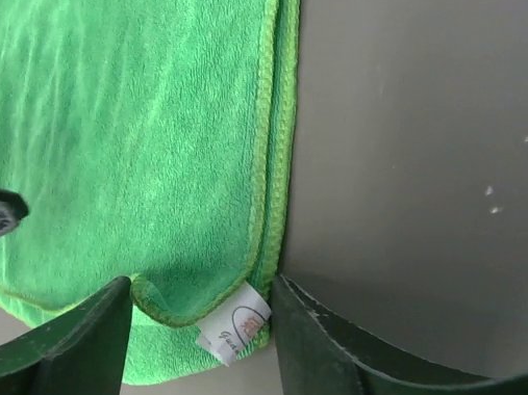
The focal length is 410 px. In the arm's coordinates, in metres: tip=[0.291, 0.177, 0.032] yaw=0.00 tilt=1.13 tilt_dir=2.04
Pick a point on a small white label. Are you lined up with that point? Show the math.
Small white label: pixel (229, 327)
Going straight down, the gripper lands at: (217, 284)
Offset right in the picture ≈ 0.010 m
Offset up in the picture ≈ -0.015 m
Picture right, in the arm's axes = (cos(yaw), sin(yaw)) = (cos(0.00), sin(0.00)) = (1.000, 0.000)
Picture up, in the arm's axes = (-sin(yaw), cos(yaw)) = (0.000, 1.000)
Move = offset right * picture right + offset up * picture up = 0.010 * (1.000, 0.000) + (-0.015) * (0.000, 1.000) = (0.010, -0.015) m
New position = tip + move = (0.291, 0.177) + (0.010, -0.015) = (0.301, 0.162) m
Length of the move = sqrt(0.010^2 + (-0.015)^2) = 0.018 m
Lined up (within 0.02 m)? 0.018 < 0.02, so yes
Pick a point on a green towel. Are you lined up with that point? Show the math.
Green towel: pixel (140, 111)
Going straight down, the gripper lands at: (217, 284)
Offset right in the picture ≈ -0.058 m
Offset up in the picture ≈ 0.082 m
Picture right, in the arm's axes = (cos(yaw), sin(yaw)) = (cos(0.00), sin(0.00)) = (1.000, 0.000)
Picture up, in the arm's axes = (-sin(yaw), cos(yaw)) = (0.000, 1.000)
Move = offset right * picture right + offset up * picture up = -0.058 * (1.000, 0.000) + 0.082 * (0.000, 1.000) = (-0.058, 0.082) m
New position = tip + move = (0.291, 0.177) + (-0.058, 0.082) = (0.233, 0.259) m
Length of the move = sqrt((-0.058)^2 + 0.082^2) = 0.100 m
Lined up (within 0.02 m)? 0.100 >= 0.02, so no
